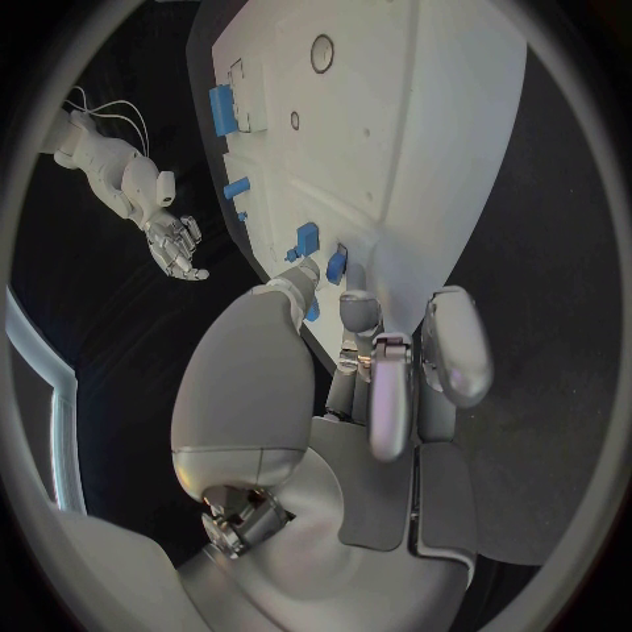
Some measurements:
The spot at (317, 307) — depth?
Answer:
25.0 centimeters.
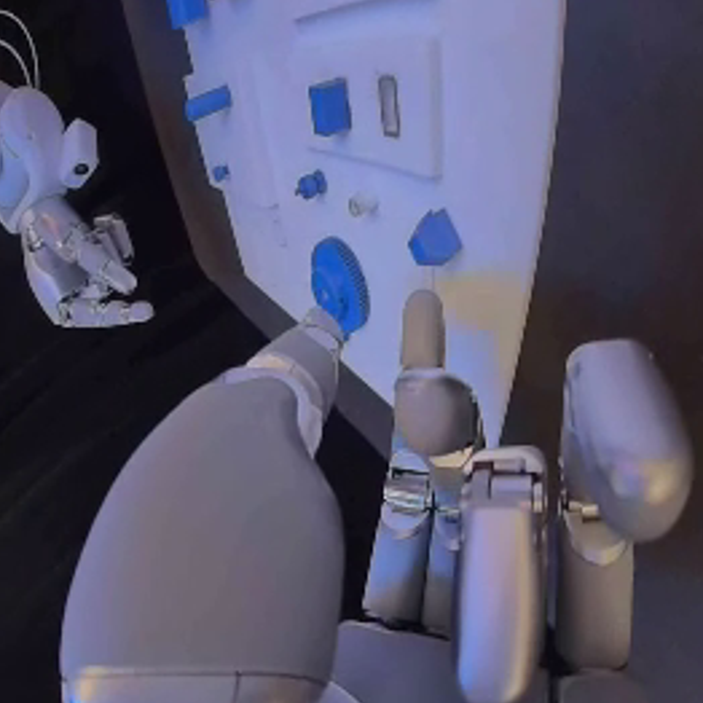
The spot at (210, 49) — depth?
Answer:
29.3 centimeters.
